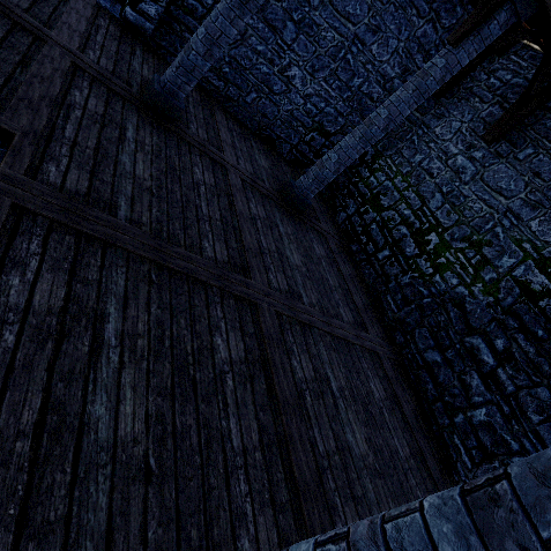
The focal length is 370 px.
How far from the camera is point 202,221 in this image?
4.88 meters

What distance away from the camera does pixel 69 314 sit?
9.07 ft

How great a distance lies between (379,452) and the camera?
189 inches

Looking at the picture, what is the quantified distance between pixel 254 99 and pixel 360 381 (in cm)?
681

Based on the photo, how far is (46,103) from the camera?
12.7ft

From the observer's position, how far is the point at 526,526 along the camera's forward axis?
1.08 meters

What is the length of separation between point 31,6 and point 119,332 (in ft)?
16.3

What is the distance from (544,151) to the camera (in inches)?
273

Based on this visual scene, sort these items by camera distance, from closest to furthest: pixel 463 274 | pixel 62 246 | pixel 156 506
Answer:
pixel 156 506
pixel 62 246
pixel 463 274

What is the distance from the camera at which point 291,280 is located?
19.1 ft

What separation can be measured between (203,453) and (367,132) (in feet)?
20.0

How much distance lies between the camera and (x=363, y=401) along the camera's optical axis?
5.25 metres

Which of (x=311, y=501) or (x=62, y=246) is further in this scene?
(x=311, y=501)

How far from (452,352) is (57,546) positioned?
6420 millimetres

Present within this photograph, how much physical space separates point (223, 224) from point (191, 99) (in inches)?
141

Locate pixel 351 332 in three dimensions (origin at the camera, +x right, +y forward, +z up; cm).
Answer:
(129, 628, -92)

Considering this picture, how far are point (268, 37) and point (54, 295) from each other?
24.2ft

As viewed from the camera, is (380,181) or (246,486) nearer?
(246,486)

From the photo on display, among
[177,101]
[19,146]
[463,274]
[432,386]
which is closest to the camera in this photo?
[19,146]

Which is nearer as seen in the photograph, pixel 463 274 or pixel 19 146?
pixel 19 146

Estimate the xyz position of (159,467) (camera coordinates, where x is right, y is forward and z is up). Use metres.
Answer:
(-0.78, 2.64, -1.28)

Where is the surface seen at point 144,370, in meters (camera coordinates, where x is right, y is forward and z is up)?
(-1.01, 2.97, -0.72)

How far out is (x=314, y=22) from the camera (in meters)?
7.58
